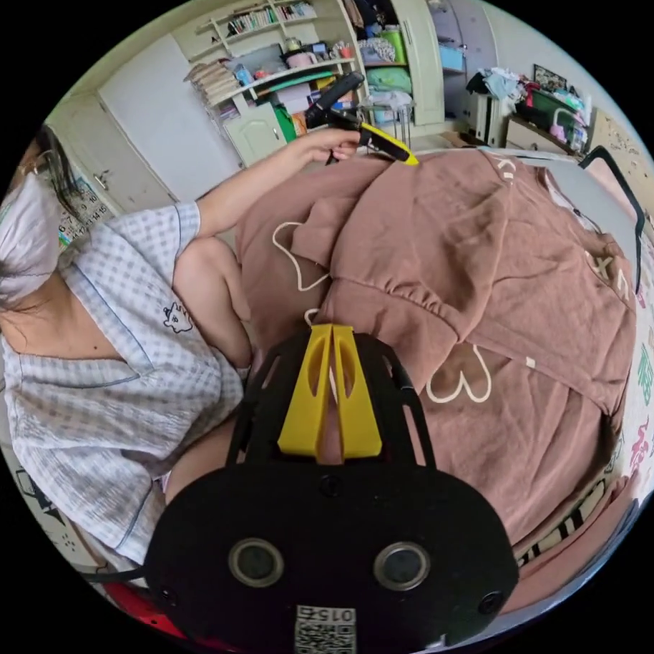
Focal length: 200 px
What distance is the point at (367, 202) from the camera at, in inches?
9.4 inches
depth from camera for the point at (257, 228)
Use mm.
345 millimetres
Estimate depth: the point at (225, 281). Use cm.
45.1 centimetres
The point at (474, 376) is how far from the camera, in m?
0.152 metres
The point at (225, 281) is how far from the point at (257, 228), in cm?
17.5 centimetres
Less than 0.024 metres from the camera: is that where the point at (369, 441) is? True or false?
false
